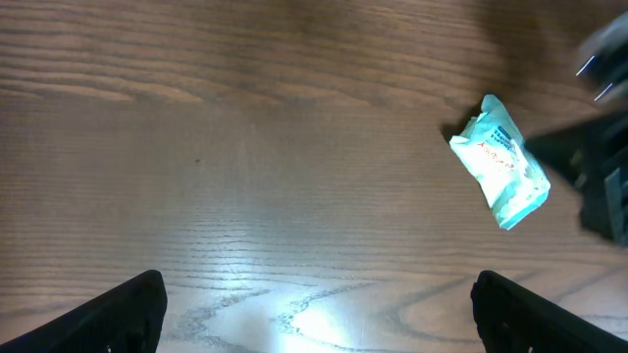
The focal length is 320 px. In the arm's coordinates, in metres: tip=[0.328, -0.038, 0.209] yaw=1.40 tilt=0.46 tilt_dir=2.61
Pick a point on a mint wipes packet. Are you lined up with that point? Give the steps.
Mint wipes packet: at (504, 168)
Going straight down, the gripper lands at: (276, 205)
Gap right in the image: about 0.225 m
Gap up in the image: about 0.039 m
Image right, in the arm's axes = (cos(yaw), sin(yaw)) = (cos(1.40), sin(1.40)) = (0.170, 0.985)
Image up, in the arm's axes = (-sin(yaw), cos(yaw)) = (-0.985, 0.170)
Move = gap right * image right + gap up * image up = 0.225 * (0.170, 0.985) + 0.039 * (-0.985, 0.170) = (0.000, 0.228) m
New position = tip + move = (0.328, -0.038) + (0.000, 0.228) = (0.328, 0.190) m
Distance to move = sqrt(0.000^2 + 0.228^2) = 0.228 m
Lined up (within 0.02 m)? 0.228 >= 0.02, so no
